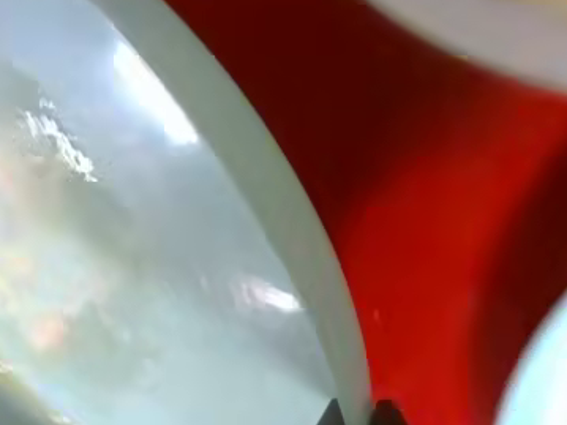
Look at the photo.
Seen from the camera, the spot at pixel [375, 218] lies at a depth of 12.6 cm.
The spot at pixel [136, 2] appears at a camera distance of 12.0 cm.
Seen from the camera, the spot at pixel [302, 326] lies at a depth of 11.3 cm.
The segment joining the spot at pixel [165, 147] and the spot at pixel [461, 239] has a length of 7.2 cm.
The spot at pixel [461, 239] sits 11.6 cm from the camera.
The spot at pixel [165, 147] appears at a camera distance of 12.4 cm.
